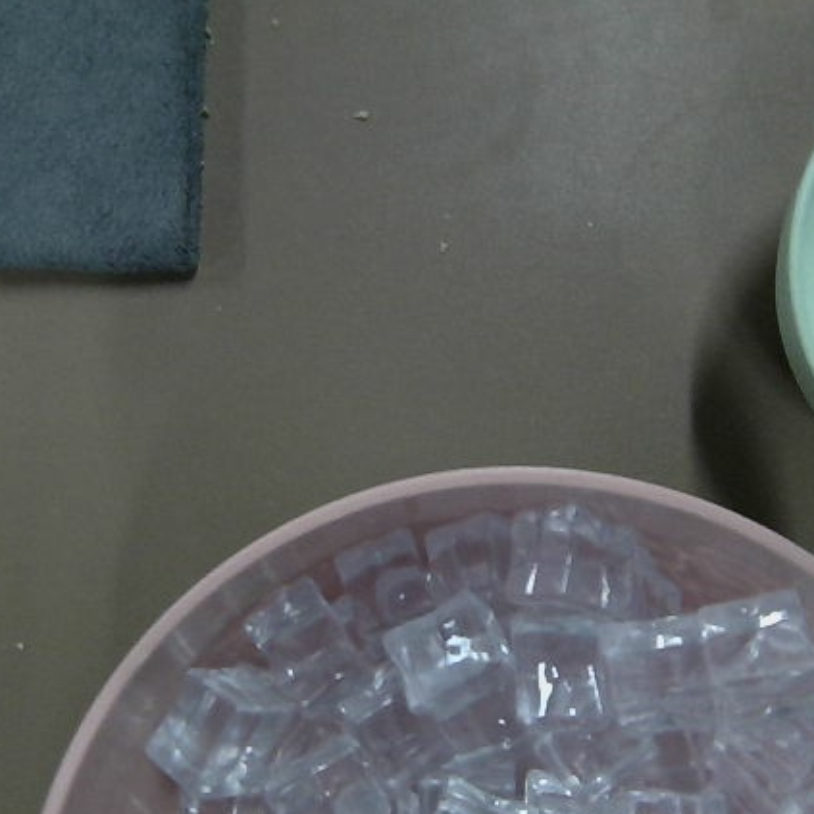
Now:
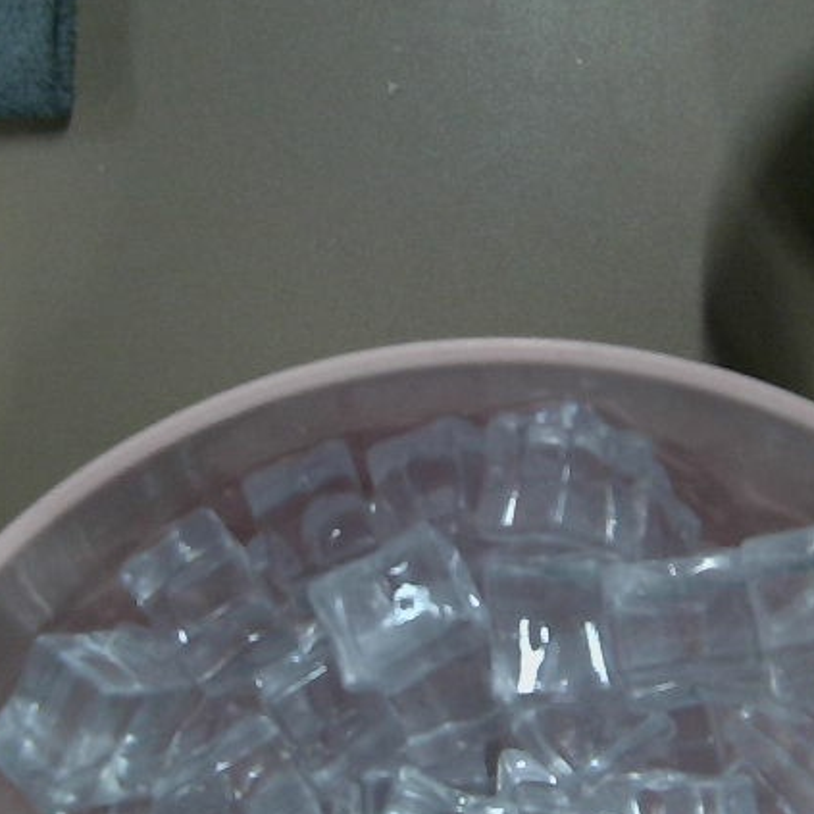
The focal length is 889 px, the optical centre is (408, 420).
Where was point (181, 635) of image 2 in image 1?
[289, 671]
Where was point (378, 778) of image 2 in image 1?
[431, 785]
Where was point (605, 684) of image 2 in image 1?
[600, 711]
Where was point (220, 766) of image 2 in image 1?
[315, 771]
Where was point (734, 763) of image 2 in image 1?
[711, 785]
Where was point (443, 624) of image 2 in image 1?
[481, 666]
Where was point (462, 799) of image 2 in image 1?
[497, 802]
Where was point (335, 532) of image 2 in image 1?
[401, 596]
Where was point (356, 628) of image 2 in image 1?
[417, 668]
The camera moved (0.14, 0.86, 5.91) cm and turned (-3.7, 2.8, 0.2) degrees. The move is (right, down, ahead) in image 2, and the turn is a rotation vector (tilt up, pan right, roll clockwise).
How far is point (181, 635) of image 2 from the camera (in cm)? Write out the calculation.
Match in image 1: (289, 671)
Lens distortion: small
With the camera's turn undone = (289, 671) rotated by (3.7, -2.8, -0.2) degrees = (247, 612)
Parallax in x = 247 - 181 = 66 px
Pixels from centre = 247 - 408 = -161 px
Depth = (focal length * move right - pixels from centre * move ahead) / parallax = (889 * 0.14 - (-161) * 5.91) / 66 = (124.46 - (-951.51)) / 66 = 1075.97 / 66 = 16.3 cm
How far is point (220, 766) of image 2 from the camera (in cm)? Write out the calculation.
Match in image 1: (315, 771)
Lens distortion: small
With the camera's turn undone = (315, 771) rotated by (3.7, -2.8, -0.2) degrees = (275, 709)
Parallax in y = 709 - 766 = -57 px
Pixels from centre = 709 - 420 = 289 px
Depth = (focal length * move down - pixels from centre * move ahead) / parallax = (889 * 0.86 - 289 * 5.91) / (-57) = (764.54 - 1707.99) / (-57) = -943.45 / (-57) = 16.6 cm
